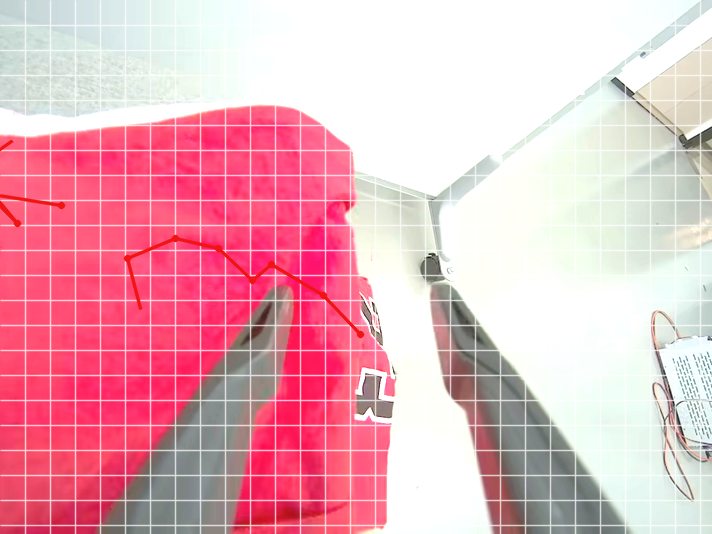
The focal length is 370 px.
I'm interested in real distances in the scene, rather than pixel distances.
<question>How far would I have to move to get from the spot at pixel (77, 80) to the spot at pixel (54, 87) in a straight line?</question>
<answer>0.6 in</answer>
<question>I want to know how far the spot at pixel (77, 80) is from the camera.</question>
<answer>8.2 in</answer>
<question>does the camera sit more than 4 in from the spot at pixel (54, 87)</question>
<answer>Yes</answer>
